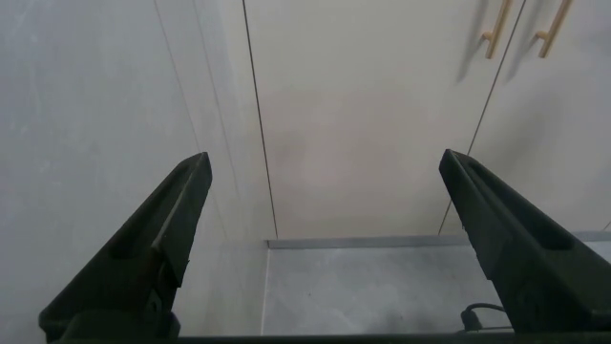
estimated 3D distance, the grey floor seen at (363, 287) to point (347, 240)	12 cm
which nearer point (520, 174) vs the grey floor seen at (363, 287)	Point (520, 174)
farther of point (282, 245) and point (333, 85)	Point (282, 245)
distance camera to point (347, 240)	83 cm
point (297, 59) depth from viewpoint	47 cm
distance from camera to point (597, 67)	49 cm
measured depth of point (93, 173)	17 cm
